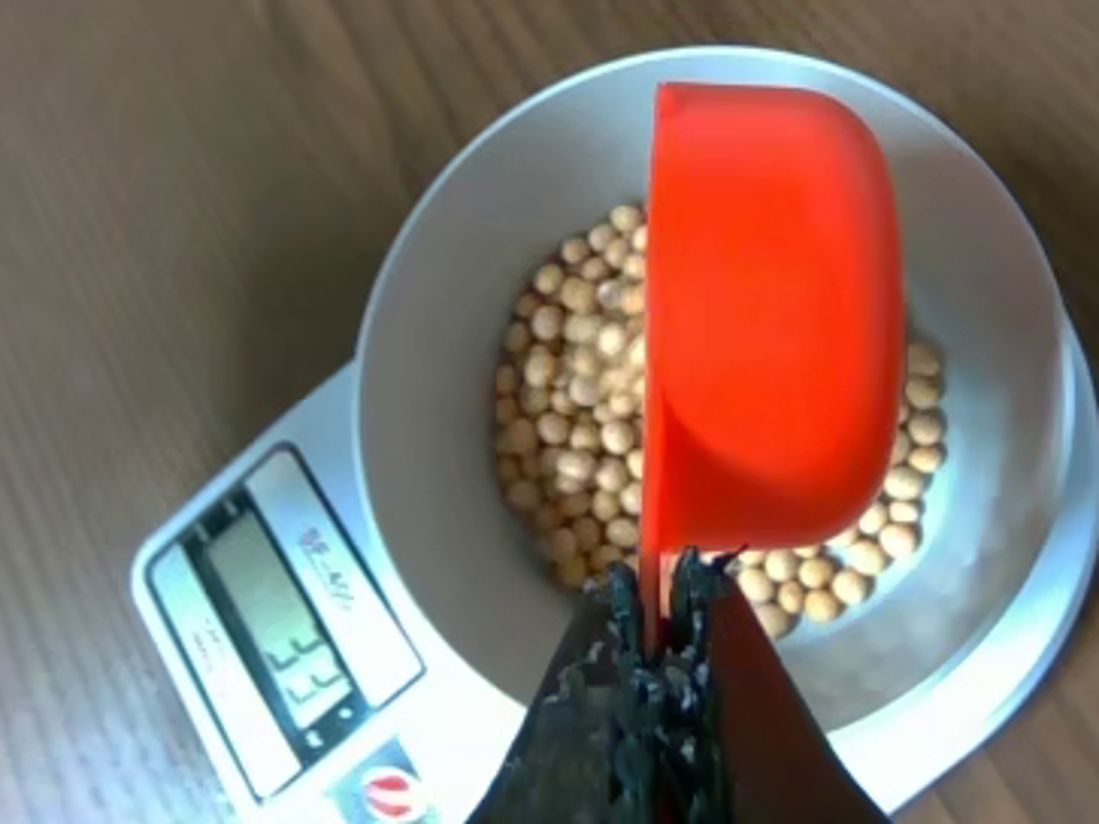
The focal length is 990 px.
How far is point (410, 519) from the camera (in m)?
0.173
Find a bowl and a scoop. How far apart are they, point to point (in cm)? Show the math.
Bowl: pixel (552, 168), depth ≈ 19.2 cm
Scoop: pixel (773, 213), depth ≈ 9.8 cm
Offset in the image plane ≈ 3.5 cm
Depth offset = 19.2 - 9.8 = 9.4 cm
Straight-line distance = sqrt(offset in the image plane^2 + depth offset^2) = sqrt(3.5^2 + 9.4^2) = 10.0 cm
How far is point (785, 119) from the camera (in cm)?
10.6
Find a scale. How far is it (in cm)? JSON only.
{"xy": [355, 728], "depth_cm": 22.5}
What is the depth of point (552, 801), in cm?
6.2
